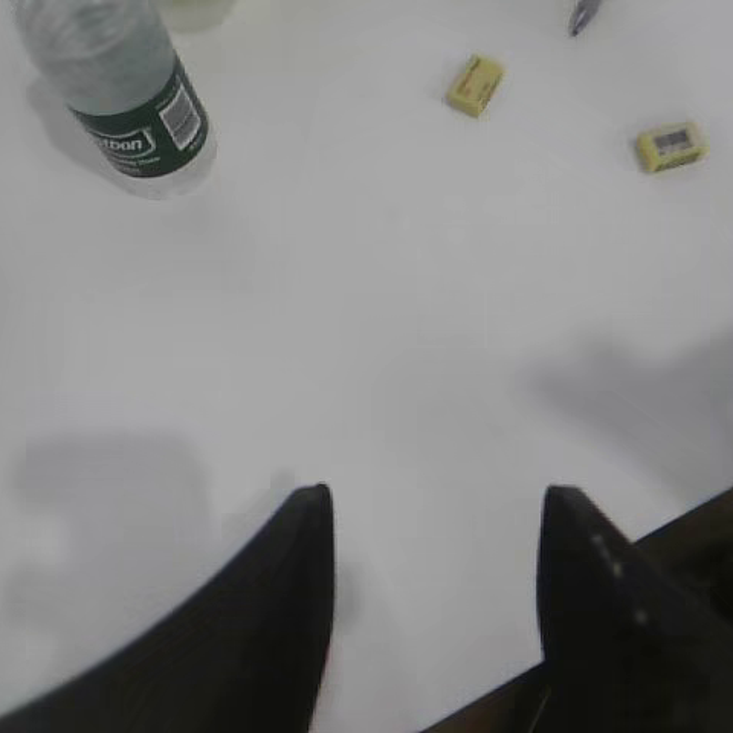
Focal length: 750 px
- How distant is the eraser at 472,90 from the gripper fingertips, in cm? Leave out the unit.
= 35.1
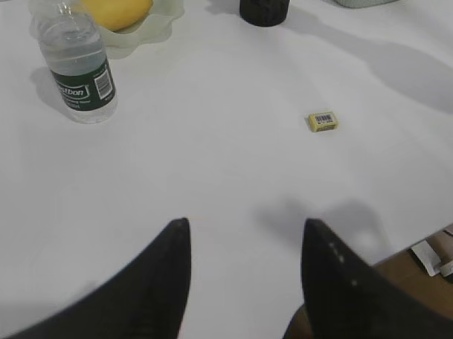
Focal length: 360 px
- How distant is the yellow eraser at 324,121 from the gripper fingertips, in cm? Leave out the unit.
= 34.7
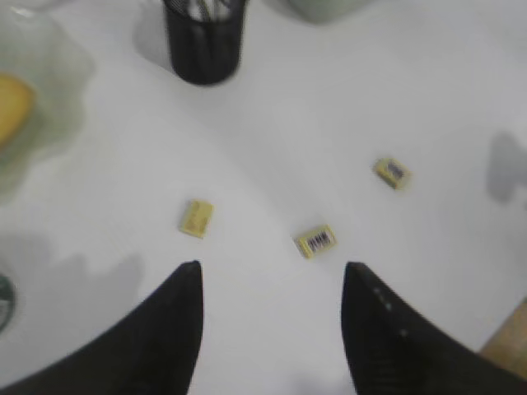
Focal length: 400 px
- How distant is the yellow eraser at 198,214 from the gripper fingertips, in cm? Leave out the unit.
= 25.8
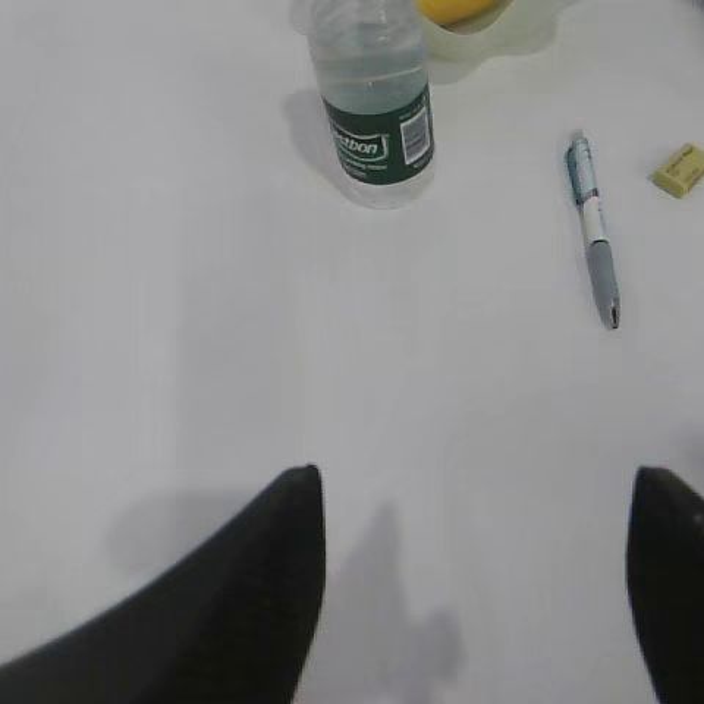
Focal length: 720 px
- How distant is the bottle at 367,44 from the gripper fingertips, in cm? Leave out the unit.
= 28.5
